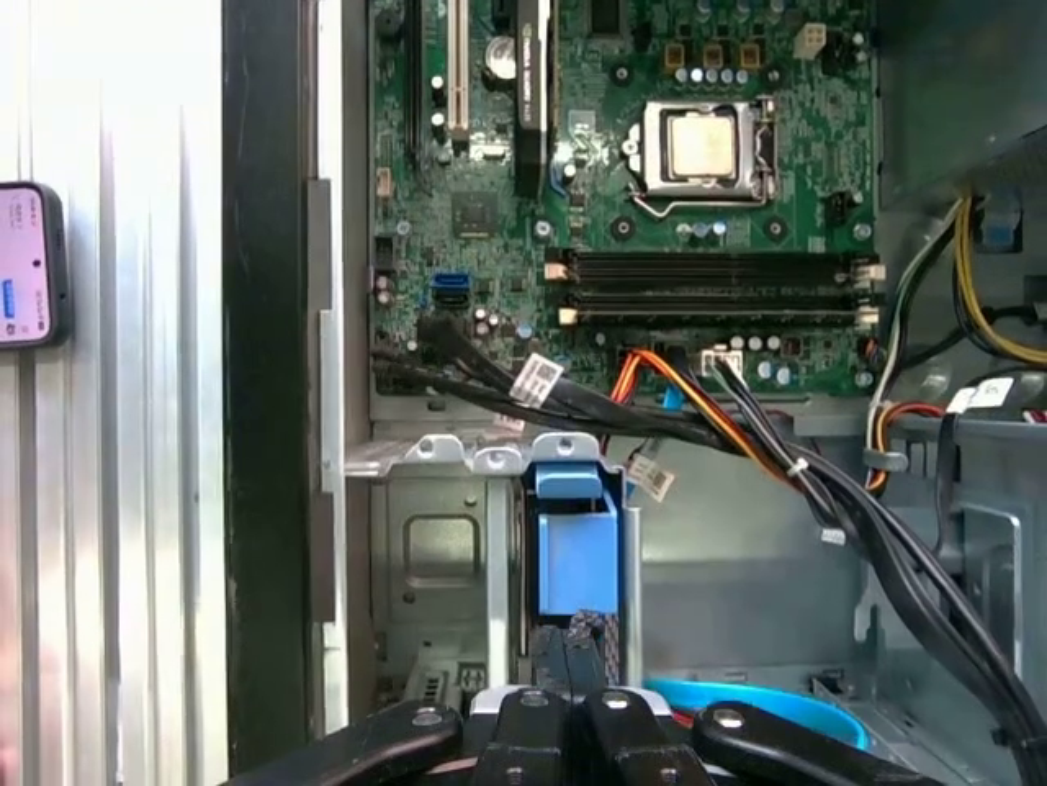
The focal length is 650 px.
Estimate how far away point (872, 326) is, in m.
0.318
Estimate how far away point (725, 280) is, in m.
0.307
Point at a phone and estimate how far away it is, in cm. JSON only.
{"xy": [35, 271], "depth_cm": 30.5}
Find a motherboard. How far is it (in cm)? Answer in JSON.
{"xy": [612, 176], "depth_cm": 31.3}
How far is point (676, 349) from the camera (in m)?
0.287
